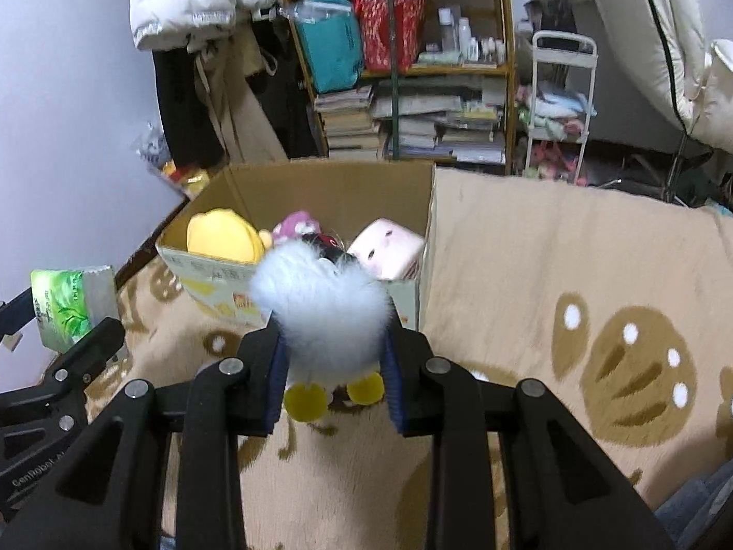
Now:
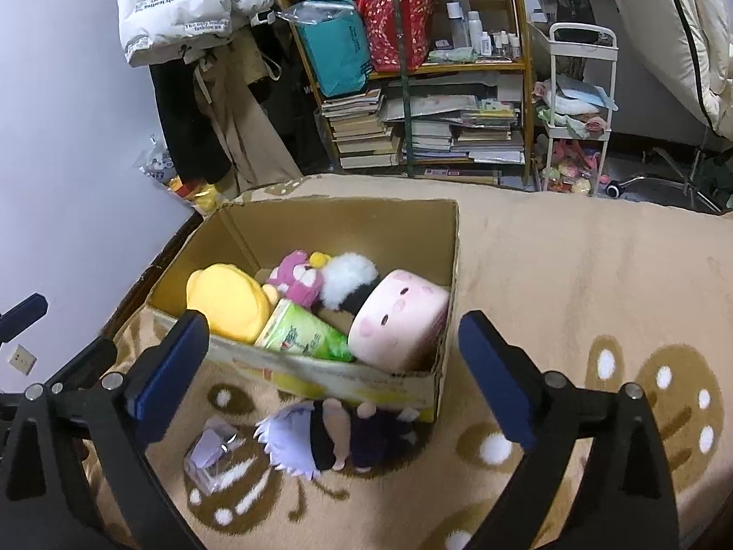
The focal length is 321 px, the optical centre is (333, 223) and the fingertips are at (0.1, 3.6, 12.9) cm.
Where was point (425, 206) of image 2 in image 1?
[407, 167]
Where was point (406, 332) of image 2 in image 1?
[389, 264]
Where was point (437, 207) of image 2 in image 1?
[417, 168]
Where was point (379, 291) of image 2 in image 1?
[367, 232]
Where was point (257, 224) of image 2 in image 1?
[256, 183]
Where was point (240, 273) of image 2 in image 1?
[238, 219]
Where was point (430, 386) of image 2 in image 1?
[412, 294]
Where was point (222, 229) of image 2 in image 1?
[224, 187]
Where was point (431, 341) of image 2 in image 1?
[411, 273]
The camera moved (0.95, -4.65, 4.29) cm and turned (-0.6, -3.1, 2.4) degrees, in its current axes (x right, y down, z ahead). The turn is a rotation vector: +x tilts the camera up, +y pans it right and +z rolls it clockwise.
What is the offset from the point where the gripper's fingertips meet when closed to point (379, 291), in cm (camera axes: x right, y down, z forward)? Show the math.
Same point in image 1: (367, 232)
Lens distortion: small
Corrected for the turn = (367, 232) rotated by (0.6, 3.1, -2.4) degrees = (385, 227)
Shift in y = 227 − 291 = -64 px
Pixels from centre = 227 − 223 = 4 px
Depth = (focal length × move down − pixels from centre × move ahead) ÷ shift = (321 × (-4.65) − 4 × 4.29) ÷ (-64) = (-1492.65 − 17.16) ÷ (-64) = -1509.81 ÷ (-64) = 23.6 cm
Right of the camera ≈ 3.5 cm
Down from the camera ≈ 5.1 cm
From the fingertips = (right, down, depth) − fingertips = (3.5, 5.1, 23.6) − (0.1, 3.6, 12.9) = (3.4, 1.5, 10.7) cm
Between the fingers? no
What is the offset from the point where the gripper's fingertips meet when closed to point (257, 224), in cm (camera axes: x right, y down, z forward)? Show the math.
Same point in image 1: (256, 183)
Lens distortion: small
Corrected for the turn = (256, 183) rotated by (0.6, 3.1, -2.4) degrees = (272, 183)
Shift in y = 183 − 224 = -41 px
Pixels from centre = 183 − 223 = -40 px
Depth = (focal length × move down − pixels from centre × move ahead) ÷ shift = (321 × (-4.65) − (-40) × 4.29) ÷ (-41) = (-1492.65 − (-171.6)) ÷ (-41) = -1321.05 ÷ (-41) = 32.2 cm
Right of the camera ≈ -7.8 cm
Down from the camera ≈ 0.0 cm
From the fingertips = (right, down, depth) − fingertips = (-7.8, 0.0, 32.2) − (0.1, 3.6, 12.9) = (-7.9, -3.6, 19.3) cm
Between the fingers? no
